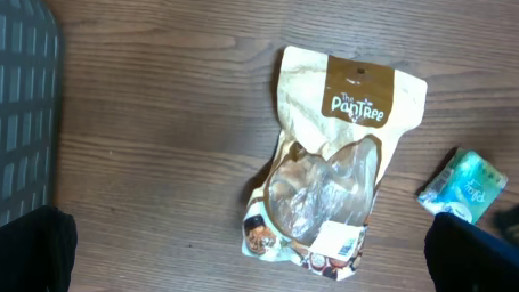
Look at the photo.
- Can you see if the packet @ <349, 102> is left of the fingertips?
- No
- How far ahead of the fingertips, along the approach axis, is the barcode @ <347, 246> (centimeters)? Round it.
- Depth-wise, along the approach, the barcode @ <347, 246> lies in front of the fingers by 20 centimeters.
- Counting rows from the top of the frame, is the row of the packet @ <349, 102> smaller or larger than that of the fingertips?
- The row number is smaller for the packet @ <349, 102>.
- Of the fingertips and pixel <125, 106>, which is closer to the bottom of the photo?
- The fingertips are nearer the bottom of the photo than pixel <125, 106>.
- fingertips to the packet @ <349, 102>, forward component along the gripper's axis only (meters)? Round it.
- Projected onto the approach axis, the distance from the fingertips to the packet @ <349, 102> comes to 0.24 meters.
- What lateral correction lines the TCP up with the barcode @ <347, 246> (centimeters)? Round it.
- Taken left-right from the claw, the barcode @ <347, 246> is located 10 centimeters right.
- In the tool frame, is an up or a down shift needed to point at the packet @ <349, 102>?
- To aim directly at the packet @ <349, 102>, the end effector must shift, in its own frame, down.
